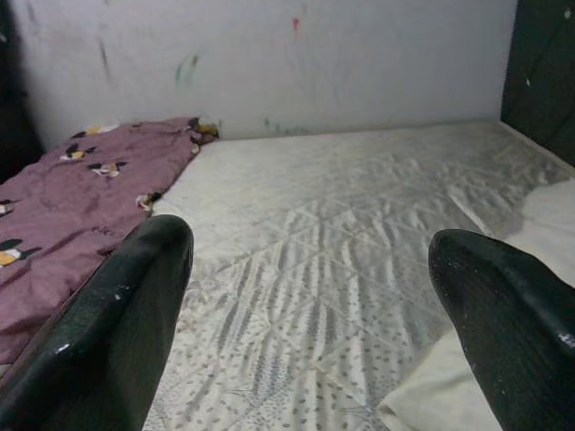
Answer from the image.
further back: the surface at 381,376 or the surface at 178,245: the surface at 381,376
estimated depth of the surface at 167,235: 3.5 inches
farther target (the surface at 188,359, the surface at 45,211): the surface at 45,211
closer: the surface at 200,367 or the surface at 403,223: the surface at 200,367
distance from the surface at 178,245 to the surface at 45,211: 45.3 inches
true distance the surface at 200,367 to the surface at 403,223: 20.6 inches
